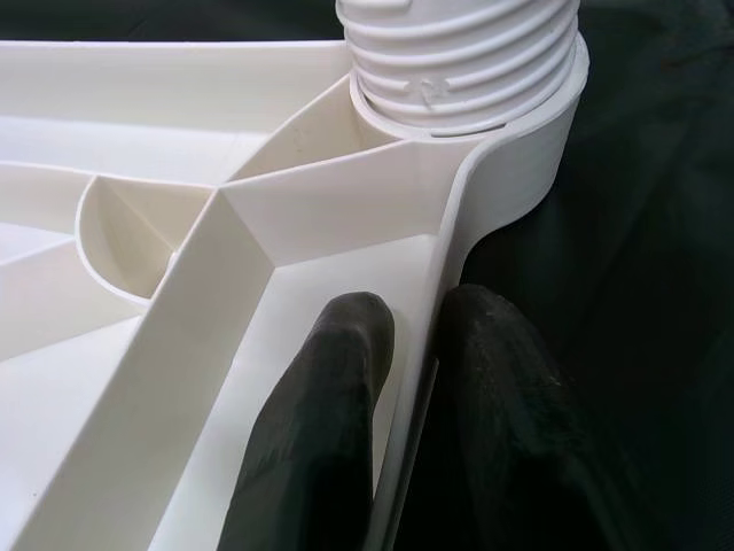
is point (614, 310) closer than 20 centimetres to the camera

Yep

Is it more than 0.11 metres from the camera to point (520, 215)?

Yep

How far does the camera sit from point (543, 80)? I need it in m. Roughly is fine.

About 0.11 metres

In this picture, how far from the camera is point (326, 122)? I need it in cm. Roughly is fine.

About 15 centimetres

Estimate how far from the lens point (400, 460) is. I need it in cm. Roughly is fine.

About 8 centimetres

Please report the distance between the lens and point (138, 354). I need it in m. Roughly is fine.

About 0.11 metres

